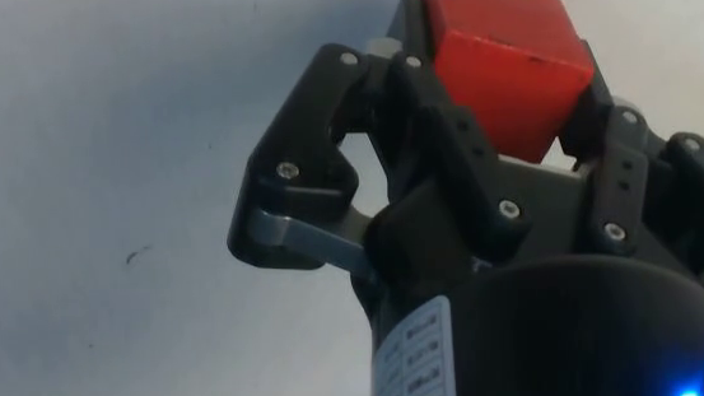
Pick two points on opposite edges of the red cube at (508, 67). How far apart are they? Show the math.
True size ≈ 4.2 cm
Opposite edges: (432, 42), (583, 92)
Apparent size = √((583 − 432)² + (92 − 42)²) = 159 px
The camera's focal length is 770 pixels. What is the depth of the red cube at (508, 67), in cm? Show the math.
Distance = focal length × true size / apparent size = 770 × 4.2 / 159 = 20.3 cm
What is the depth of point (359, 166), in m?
0.37
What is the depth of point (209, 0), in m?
0.31
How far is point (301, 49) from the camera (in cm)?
32.8
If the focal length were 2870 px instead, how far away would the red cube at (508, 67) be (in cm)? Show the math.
Distance = focal length × true size / apparent size = 2870 × 4.2 / 159 = 75.8 cm
